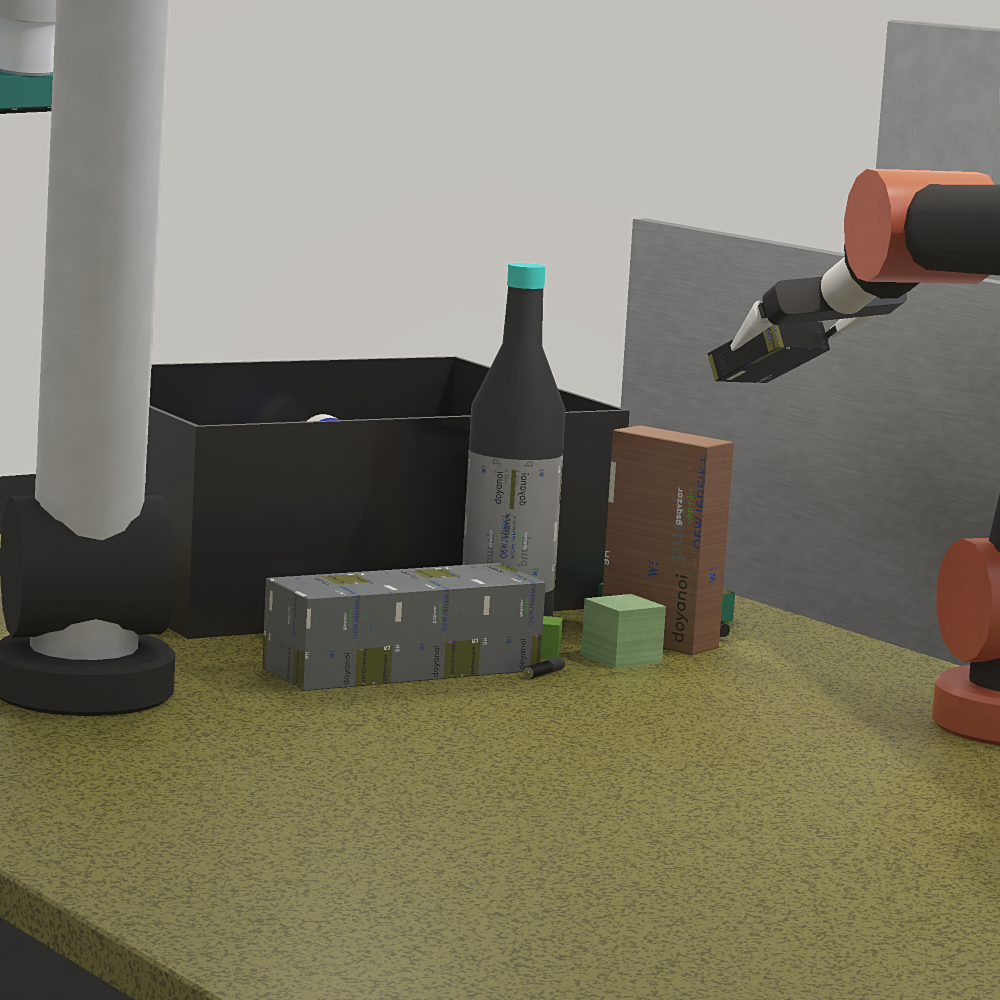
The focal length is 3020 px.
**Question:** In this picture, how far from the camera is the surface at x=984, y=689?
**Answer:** 223 centimetres.

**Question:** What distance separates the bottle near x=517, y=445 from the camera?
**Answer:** 240 centimetres.

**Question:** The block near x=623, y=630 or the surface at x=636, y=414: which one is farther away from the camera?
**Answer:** The surface at x=636, y=414.

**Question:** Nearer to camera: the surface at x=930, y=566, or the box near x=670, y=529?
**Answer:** The box near x=670, y=529.

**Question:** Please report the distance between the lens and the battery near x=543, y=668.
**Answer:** 232 centimetres.

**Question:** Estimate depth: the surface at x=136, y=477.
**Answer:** 215 centimetres.

